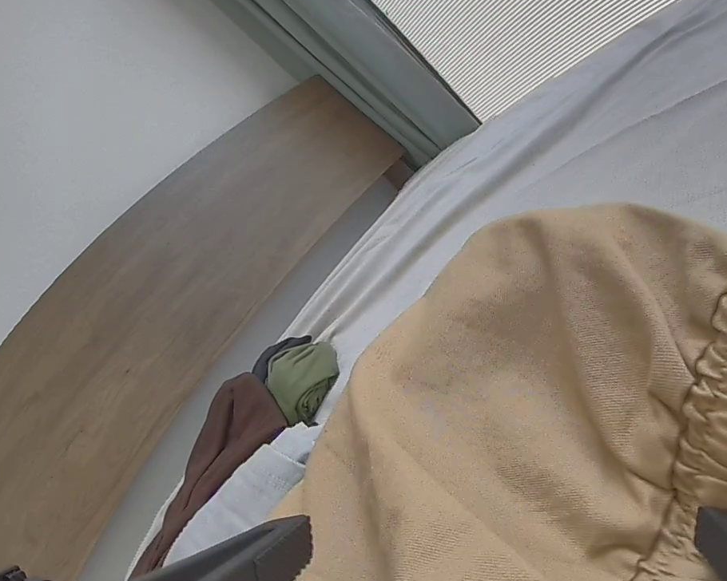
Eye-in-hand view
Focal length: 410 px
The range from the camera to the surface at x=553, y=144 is forty-two centimetres.
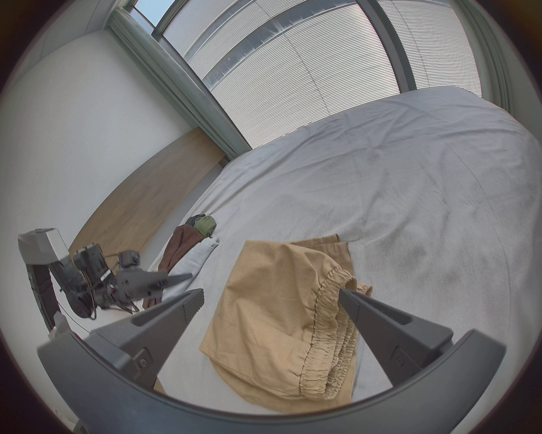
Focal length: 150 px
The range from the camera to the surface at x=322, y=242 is twenty-four centimetres.
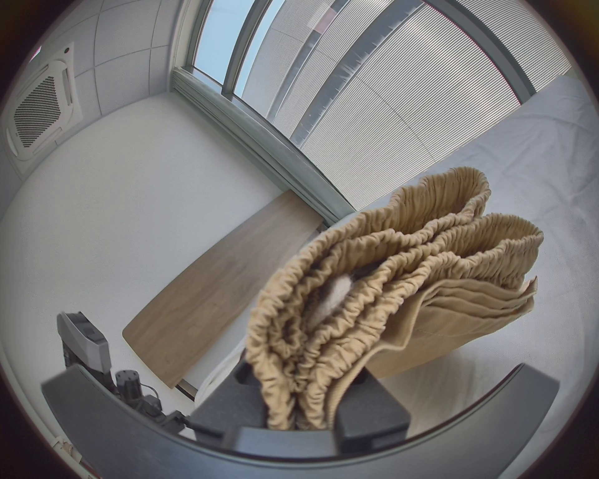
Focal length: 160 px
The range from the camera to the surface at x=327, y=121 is ninety-two centimetres.
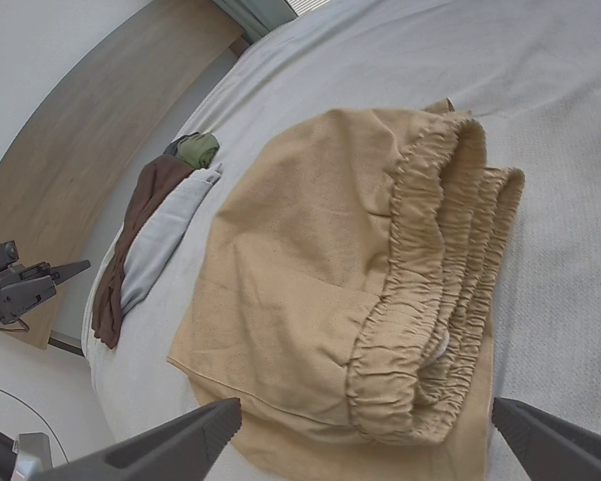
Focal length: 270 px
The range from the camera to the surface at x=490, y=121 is sixteen centimetres.
